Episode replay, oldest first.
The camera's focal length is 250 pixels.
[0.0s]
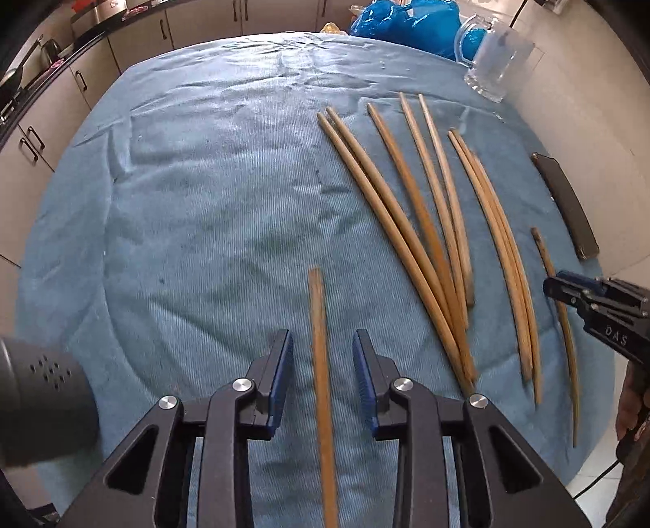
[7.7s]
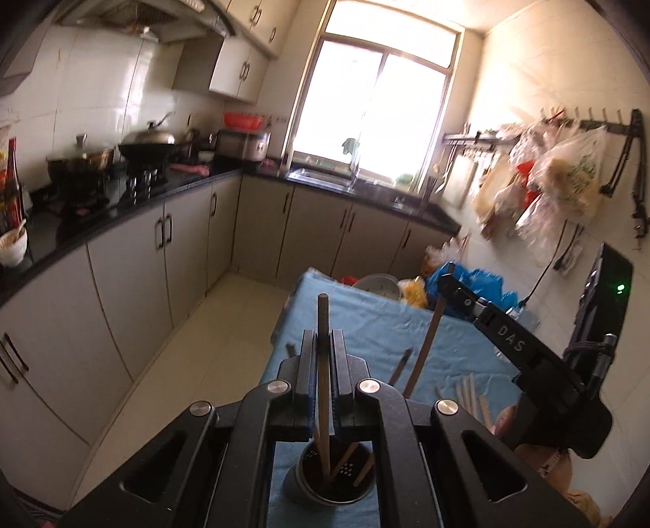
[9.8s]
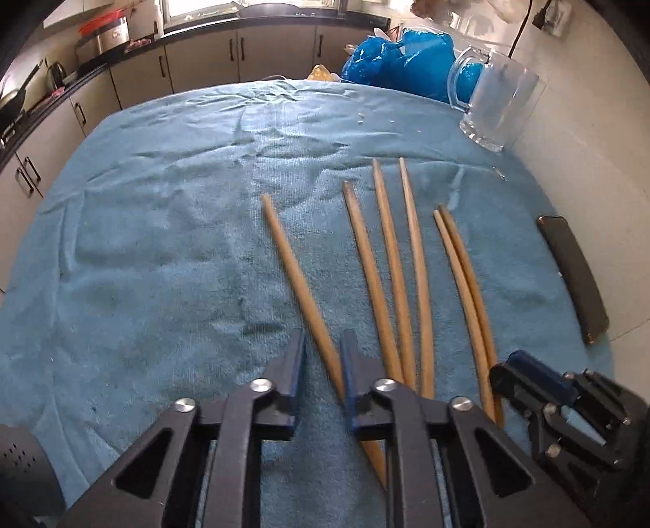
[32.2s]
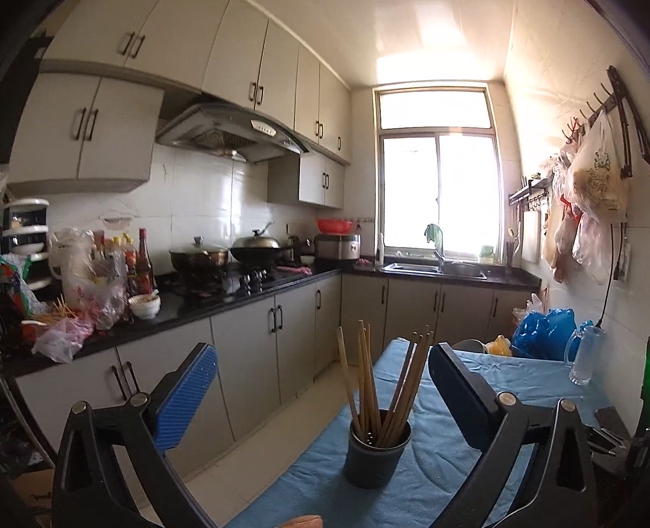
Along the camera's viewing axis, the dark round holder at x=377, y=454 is 8.9 inches out.
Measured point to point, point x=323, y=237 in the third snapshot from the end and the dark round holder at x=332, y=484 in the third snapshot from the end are 58.0 inches apart.
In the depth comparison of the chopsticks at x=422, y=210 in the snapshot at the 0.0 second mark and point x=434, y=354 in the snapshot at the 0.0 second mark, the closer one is point x=434, y=354 in the snapshot at the 0.0 second mark.
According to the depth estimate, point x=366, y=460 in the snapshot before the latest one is 3.9 inches from the camera.
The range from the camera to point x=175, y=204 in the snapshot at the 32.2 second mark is 46.6 inches.
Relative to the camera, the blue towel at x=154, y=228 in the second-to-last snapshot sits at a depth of 6.0 inches.
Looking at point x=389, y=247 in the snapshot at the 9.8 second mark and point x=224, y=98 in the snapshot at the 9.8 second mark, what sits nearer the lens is point x=389, y=247 in the snapshot at the 9.8 second mark.
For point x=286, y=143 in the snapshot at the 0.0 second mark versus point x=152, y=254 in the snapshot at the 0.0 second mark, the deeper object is point x=286, y=143 in the snapshot at the 0.0 second mark.
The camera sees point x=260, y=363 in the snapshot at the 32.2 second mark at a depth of 44.6 inches.
